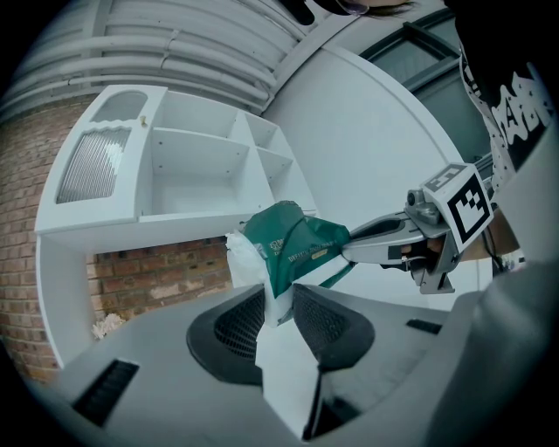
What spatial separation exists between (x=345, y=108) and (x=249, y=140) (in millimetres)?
818

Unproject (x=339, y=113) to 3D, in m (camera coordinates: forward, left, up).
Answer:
(0.784, -0.454, 0.829)

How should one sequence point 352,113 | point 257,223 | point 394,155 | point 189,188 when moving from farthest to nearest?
1. point 352,113
2. point 394,155
3. point 189,188
4. point 257,223

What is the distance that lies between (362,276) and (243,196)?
885 millimetres

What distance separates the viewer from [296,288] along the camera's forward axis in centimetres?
10.3

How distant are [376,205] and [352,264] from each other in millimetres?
777

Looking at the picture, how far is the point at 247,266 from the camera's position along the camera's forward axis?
0.112m

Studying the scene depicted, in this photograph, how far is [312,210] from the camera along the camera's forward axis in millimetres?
648

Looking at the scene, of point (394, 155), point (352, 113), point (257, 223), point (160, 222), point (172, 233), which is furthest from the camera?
point (352, 113)

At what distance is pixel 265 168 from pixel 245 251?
0.691 metres

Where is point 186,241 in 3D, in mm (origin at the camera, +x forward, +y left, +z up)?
(465, 377, -81)

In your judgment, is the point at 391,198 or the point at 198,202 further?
the point at 391,198

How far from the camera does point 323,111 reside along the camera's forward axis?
0.869m

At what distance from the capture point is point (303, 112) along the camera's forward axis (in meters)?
0.997

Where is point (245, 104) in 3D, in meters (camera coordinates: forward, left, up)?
(1.081, 0.352, 1.225)

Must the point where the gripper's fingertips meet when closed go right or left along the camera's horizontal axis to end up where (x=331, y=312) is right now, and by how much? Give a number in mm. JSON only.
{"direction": "right", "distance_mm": 22}

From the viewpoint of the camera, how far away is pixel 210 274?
1.721 feet

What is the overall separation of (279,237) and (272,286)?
0.143 feet

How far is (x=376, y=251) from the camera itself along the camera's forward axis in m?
0.134

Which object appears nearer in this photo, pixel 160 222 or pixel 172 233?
pixel 160 222

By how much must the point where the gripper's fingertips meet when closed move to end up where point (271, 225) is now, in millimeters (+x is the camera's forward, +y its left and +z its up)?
(17, 16, 49)

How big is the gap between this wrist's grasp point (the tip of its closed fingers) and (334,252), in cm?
7.3

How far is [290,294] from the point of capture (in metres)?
0.107

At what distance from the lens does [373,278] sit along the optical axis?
705 mm

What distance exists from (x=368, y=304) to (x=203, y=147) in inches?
24.31

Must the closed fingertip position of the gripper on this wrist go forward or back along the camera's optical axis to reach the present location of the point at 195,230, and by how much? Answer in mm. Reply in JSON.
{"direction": "forward", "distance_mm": 275}

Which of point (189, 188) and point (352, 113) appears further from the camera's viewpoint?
point (352, 113)
